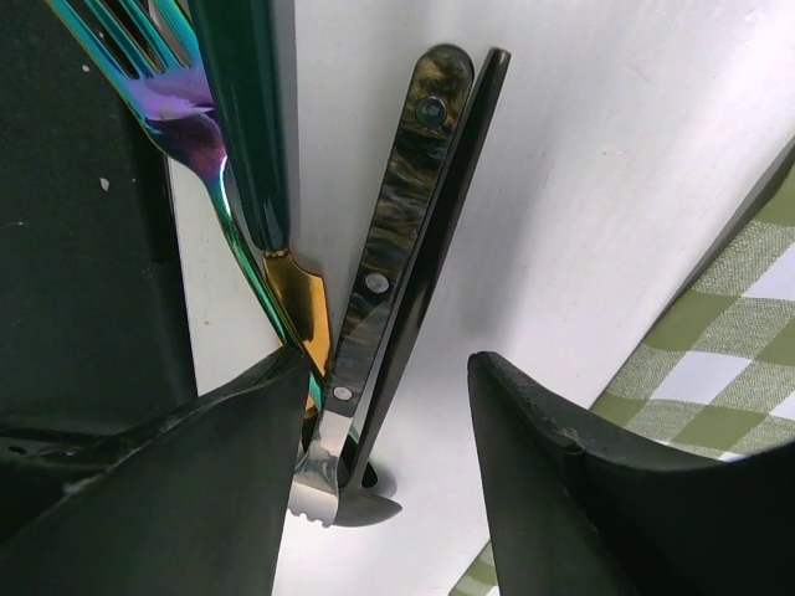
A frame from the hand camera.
How far forward along the gripper's pointing direction does the dark green handle located at (242, 112) sit relative to the gripper's fingertips? Answer: 9 mm.
is the iridescent fork located at (186, 99) left of the jaws
(yes/no) Answer: Yes.
Where is the dark green handle located at (242, 112) left-right relative to the gripper fingers, and how far? Answer: 28 mm to the left.
aligned with the marbled brown handle located at (398, 212) within 30 mm? (yes/no) Answer: No.
Need depth of the iridescent fork located at (186, 99) from the camera. Answer: 103 mm.
